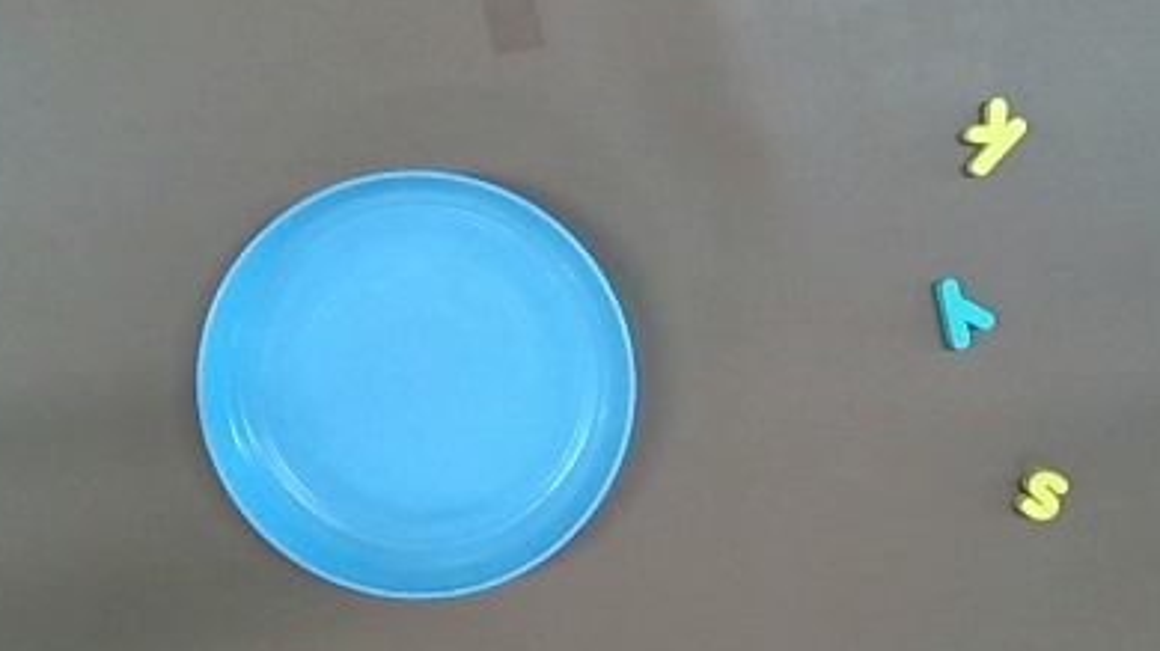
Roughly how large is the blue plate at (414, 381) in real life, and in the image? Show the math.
Physical size: about 20.0 cm
Edges: (197, 384), (638, 384)
Size in pixels = 638 - 197 = 441 px
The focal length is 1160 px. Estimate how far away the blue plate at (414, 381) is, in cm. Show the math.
Distance from the camera = focal length * physical size / size in pixels = 1160 * 20.0 / 441 = 52.6 cm
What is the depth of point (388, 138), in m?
0.534
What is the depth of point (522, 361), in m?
0.543
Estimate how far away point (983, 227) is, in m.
0.555
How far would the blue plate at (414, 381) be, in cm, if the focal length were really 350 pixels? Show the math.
Distance from the camera = focal length * physical size / size in pixels = 350 * 20.0 / 441 = 15.9 cm
